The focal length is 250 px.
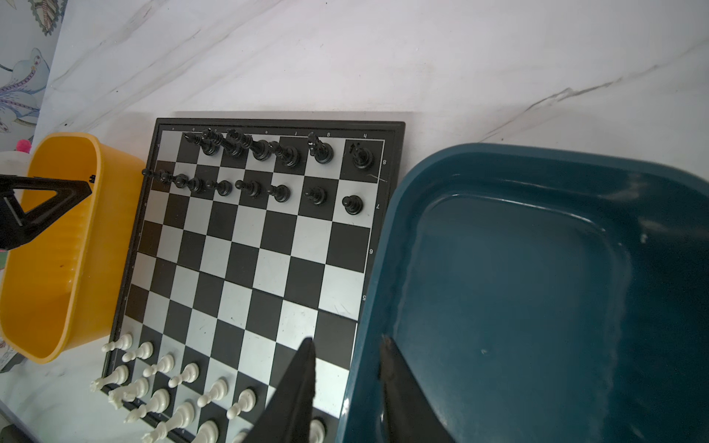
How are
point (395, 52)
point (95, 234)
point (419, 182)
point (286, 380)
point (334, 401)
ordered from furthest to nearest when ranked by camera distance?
point (95, 234), point (395, 52), point (334, 401), point (419, 182), point (286, 380)

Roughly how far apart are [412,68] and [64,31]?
697 millimetres

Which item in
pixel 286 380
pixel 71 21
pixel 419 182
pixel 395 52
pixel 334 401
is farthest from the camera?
pixel 71 21

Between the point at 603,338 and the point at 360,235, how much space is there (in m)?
0.17

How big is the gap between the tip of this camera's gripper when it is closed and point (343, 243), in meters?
0.12

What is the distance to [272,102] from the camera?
28.4 centimetres

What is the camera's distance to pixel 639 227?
0.491 ft

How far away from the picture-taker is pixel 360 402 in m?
0.17

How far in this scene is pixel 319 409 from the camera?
20.3 centimetres

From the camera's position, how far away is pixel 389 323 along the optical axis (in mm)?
201

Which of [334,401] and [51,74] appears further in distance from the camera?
[51,74]

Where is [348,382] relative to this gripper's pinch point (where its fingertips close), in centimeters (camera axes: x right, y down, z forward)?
(0.3, 4.9, 5.9)

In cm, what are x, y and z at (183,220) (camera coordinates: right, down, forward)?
(-18.4, 1.2, 28.2)

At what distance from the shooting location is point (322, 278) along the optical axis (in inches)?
8.50

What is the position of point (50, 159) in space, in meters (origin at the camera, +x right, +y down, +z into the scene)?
(-0.401, -0.064, 0.337)

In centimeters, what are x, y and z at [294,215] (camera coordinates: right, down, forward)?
(-4.7, 0.5, 23.3)

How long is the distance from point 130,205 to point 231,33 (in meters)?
0.24

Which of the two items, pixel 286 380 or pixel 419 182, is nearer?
pixel 286 380

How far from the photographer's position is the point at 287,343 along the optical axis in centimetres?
22.0

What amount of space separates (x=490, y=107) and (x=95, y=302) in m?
0.45

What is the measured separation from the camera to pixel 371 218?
0.681ft

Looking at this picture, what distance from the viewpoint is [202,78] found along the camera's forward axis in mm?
330

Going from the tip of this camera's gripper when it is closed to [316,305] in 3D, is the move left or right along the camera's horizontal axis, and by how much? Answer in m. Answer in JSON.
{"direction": "left", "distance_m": 0.024}

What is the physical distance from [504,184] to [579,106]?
8.2 centimetres

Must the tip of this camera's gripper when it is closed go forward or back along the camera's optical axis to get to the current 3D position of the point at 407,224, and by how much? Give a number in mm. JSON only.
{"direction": "forward", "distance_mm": 101}

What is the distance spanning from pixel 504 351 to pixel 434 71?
0.724 ft

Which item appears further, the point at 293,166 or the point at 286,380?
the point at 293,166
